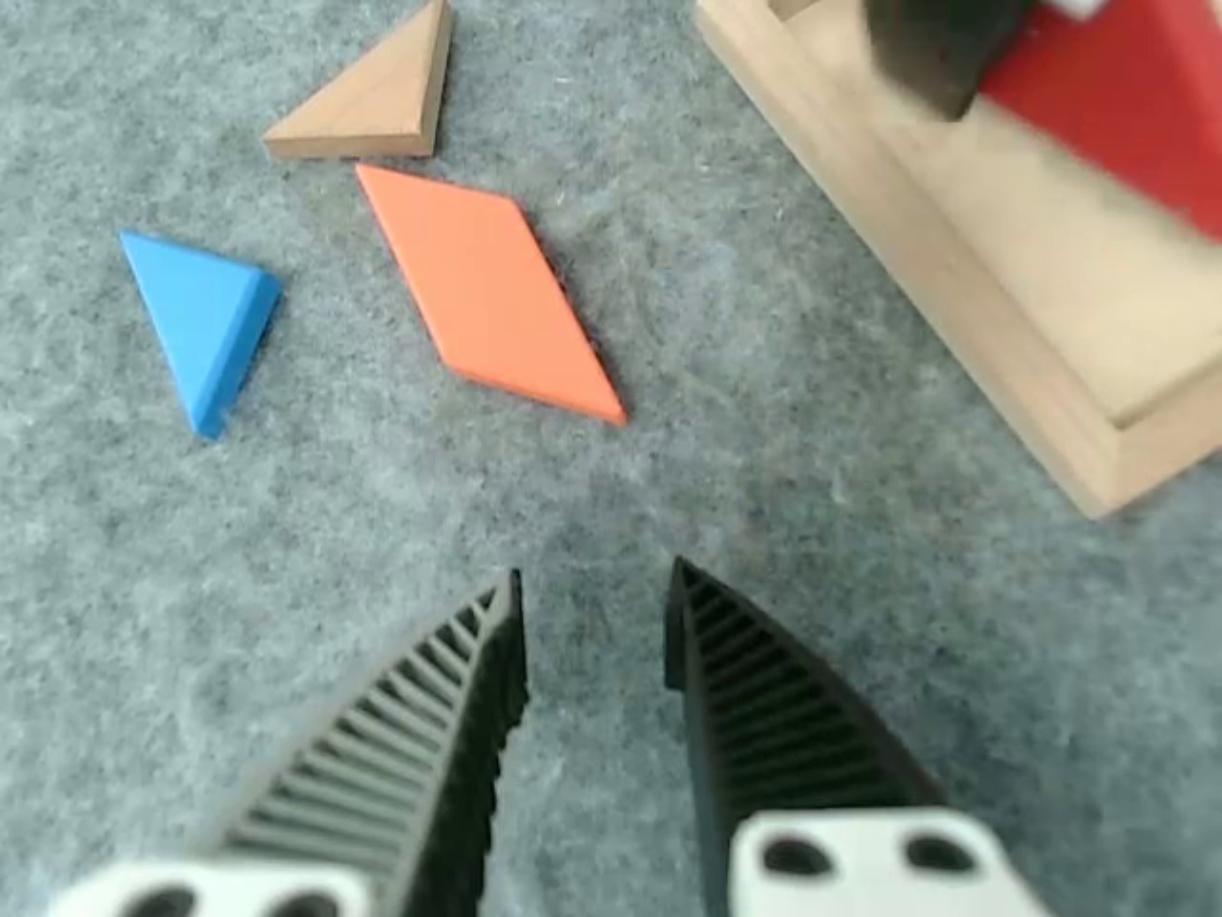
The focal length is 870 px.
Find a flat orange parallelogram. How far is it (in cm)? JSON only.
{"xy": [487, 287], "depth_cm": 17.0}
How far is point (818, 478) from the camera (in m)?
0.159
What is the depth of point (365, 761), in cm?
9.0
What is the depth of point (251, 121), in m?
0.191
